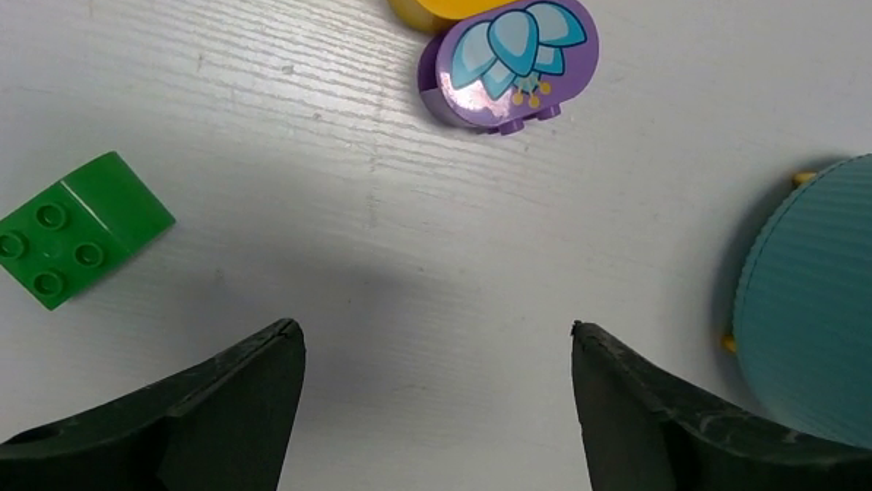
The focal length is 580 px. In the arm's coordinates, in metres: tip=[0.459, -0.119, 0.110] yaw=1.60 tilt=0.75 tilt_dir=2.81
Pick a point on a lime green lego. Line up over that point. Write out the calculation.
Lime green lego: at (66, 238)
Going straight down, the gripper lands at: (373, 268)
Gap right in the picture ~ -0.105 m
Gap up in the picture ~ 0.019 m
Picture right, in the arm's axes = (cos(yaw), sin(yaw)) = (cos(1.60), sin(1.60)) = (-0.029, 1.000)
Picture up, in the arm's axes = (-sin(yaw), cos(yaw)) = (-1.000, -0.029)
Move = gap right * picture right + gap up * picture up = -0.105 * (-0.029, 1.000) + 0.019 * (-1.000, -0.029) = (-0.016, -0.106) m
Target = tip + move = (0.459, -0.119) + (-0.016, -0.106) = (0.443, -0.225) m
Length of the move = sqrt((-0.016)**2 + (-0.106)**2) = 0.107 m
Already lined up (within 0.02 m)? 0.107 >= 0.02, so no
